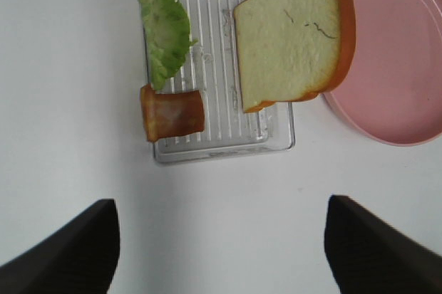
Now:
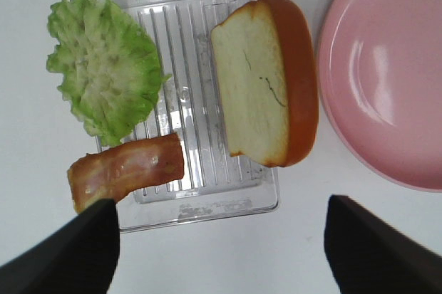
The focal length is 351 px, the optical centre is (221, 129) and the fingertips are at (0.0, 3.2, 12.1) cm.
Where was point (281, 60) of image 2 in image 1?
[335, 4]
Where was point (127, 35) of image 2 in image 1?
[166, 0]
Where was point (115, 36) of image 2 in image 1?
out of view
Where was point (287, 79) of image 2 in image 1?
[340, 16]
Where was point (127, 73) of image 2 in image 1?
[163, 32]
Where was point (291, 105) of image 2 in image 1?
[342, 36]
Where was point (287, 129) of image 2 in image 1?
[336, 56]
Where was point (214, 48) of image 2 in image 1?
[239, 20]
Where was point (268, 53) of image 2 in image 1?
[319, 3]
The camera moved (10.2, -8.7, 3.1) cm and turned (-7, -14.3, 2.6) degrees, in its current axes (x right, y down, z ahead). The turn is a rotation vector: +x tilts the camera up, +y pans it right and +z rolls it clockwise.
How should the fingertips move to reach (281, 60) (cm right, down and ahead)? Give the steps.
Match in image 1: (335, 4)
Lens distortion: small
Corrected for the turn = (335, 4) rotated by (7, 14.3, -2.6) degrees = (445, -75)
Parallax in x = 445 − 281 = 164 px
Pixels from centre = 445 − 221 = 224 px
Depth = (focal length × move right − pixels from centre × move ahead) ÷ parallax = (351 × 10.2 − 224 × 3.1) ÷ 164 = (3580.2 − 694.4) ÷ 164 = 2885.8 ÷ 164 = 17.6 cm
Right of the camera = (x − centre x) × depth ÷ focal length = (281 − 221) × 17.6 ÷ 351 = 3.0 cm
Down from the camera = (y − centre y) × depth ÷ focal length = (60 − 129) × 17.6 ÷ 351 = -3.5 cm
Offset = (right, down, depth) − fingertips = (3.0, -3.5, 17.6) − (0.0, 3.2, 12.1) = (3.0, -6.7, 5.5) cm
Is that point where the fingertips would close? no
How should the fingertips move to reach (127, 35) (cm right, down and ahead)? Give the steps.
Match in image 1: (166, 0)
Lens distortion: small
Corrected for the turn = (166, 0) rotated by (7, 14.3, -2.6) degrees = (247, -49)
Parallax in x = 247 − 127 = 120 px
Pixels from centre = 247 − 221 = 26 px
Depth = (focal length × move right − pixels from centre × move ahead) ÷ parallax = (351 × 10.2 − 26 × 3.1) ÷ 120 = (3580.2 − 80.6) ÷ 120 = 3499.6 ÷ 120 = 29.2 cm
Right of the camera = (x − centre x) × depth ÷ focal length = (127 − 221) × 29.2 ÷ 351 = -7.8 cm
Down from the camera = (y − centre y) × depth ÷ focal length = (35 − 129) × 29.2 ÷ 351 = -7.8 cm
Offset = (right, down, depth) − fingertips = (-7.8, -7.8, 29.2) − (0.0, 3.2, 12.1) = (-7.8, -11.0, 17.1) cm
Is that point where the fingertips would close? no
